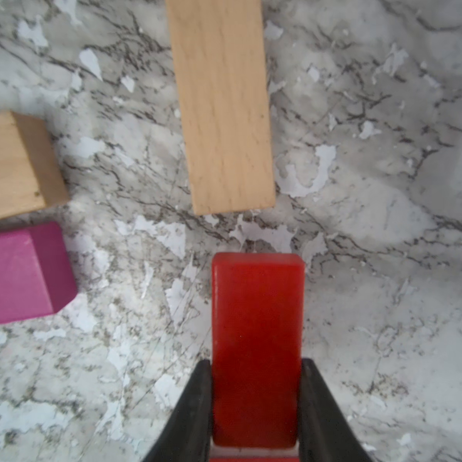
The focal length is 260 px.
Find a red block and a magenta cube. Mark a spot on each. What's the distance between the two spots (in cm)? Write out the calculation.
Red block: at (258, 281), depth ~ 7.7 cm
Magenta cube: at (9, 272), depth ~ 8.8 cm
Gap in the image plane ~ 8.4 cm
Depth gap = 8.8 - 7.7 = 1.1 cm
Total distance = sqrt(gap in the image plane**2 + depth gap**2) = sqrt(8.4**2 + 1.1**2) = 8.5 cm
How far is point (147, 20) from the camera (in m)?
0.090
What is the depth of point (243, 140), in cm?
8.6
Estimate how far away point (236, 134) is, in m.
0.086
